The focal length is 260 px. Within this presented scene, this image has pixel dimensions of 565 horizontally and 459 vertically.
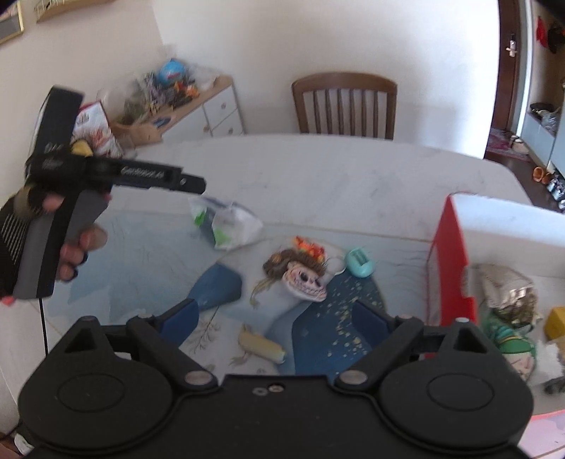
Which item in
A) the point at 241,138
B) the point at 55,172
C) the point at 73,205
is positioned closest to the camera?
the point at 55,172

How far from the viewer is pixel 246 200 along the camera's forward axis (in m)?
0.44

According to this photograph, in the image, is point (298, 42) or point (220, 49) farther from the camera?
point (220, 49)

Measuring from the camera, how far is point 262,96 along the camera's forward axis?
3.802 ft

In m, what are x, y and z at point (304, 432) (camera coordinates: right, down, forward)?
(0.005, 0.037, 0.041)

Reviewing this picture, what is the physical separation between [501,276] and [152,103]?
1280 mm

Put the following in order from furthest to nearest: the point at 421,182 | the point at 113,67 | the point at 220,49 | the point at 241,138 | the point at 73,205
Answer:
the point at 220,49
the point at 113,67
the point at 241,138
the point at 421,182
the point at 73,205

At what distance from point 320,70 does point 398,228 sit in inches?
38.75

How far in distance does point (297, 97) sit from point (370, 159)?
0.71m

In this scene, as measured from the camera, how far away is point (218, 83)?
1.10m

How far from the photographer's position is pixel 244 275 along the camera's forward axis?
13.24 inches

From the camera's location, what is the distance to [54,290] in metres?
0.38

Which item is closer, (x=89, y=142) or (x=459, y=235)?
(x=459, y=235)

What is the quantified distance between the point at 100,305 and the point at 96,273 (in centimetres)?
8.3

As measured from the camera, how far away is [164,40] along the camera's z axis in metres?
0.99

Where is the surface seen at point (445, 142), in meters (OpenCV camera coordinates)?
(0.828, -0.485, 1.030)

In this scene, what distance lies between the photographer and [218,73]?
3.634 feet

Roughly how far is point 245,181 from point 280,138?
174mm

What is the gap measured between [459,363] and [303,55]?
1245 millimetres

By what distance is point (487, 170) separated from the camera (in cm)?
40.1

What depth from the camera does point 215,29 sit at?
3.026ft

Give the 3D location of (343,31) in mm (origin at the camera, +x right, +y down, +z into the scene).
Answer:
(281, -883, 818)

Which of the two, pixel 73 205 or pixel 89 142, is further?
pixel 89 142
